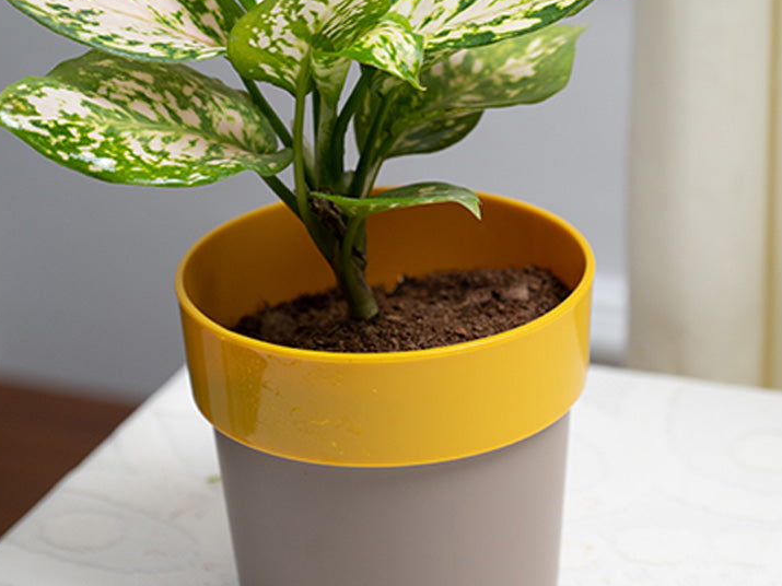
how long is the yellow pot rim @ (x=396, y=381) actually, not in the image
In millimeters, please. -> It comes to about 115 mm.
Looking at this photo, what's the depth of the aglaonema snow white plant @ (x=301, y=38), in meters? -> Approximately 0.568 m.
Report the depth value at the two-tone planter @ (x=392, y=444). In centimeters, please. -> It's roughly 58.6 cm from the lens.
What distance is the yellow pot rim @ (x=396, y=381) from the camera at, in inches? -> Around 22.8 in.
